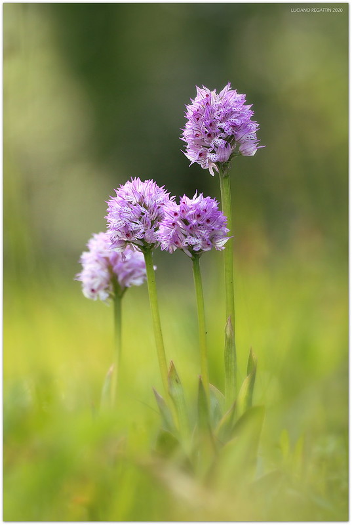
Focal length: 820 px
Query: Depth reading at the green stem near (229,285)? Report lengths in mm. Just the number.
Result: 383
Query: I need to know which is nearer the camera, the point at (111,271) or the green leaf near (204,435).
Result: green leaf near (204,435)
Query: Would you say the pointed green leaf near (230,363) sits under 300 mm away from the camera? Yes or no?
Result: no
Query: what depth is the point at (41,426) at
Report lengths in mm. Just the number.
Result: 331
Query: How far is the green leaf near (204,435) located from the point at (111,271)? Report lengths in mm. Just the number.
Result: 106
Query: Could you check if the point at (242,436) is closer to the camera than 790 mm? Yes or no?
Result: yes
